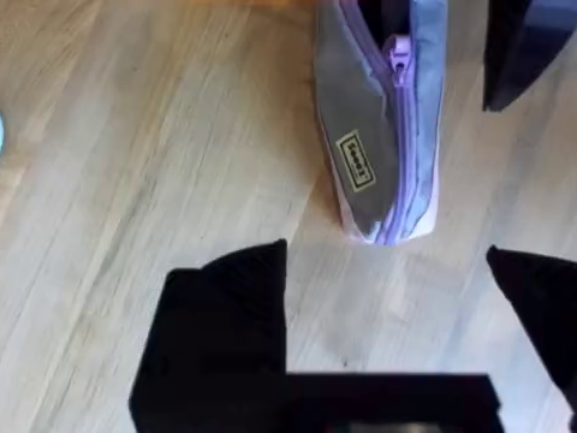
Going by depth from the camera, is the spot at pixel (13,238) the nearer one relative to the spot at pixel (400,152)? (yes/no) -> no
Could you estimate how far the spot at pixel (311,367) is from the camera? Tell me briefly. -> About 14 in from the camera.
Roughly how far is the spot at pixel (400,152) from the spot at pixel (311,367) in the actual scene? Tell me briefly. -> Somewhere around 7 in.
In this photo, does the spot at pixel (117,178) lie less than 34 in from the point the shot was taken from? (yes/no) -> yes
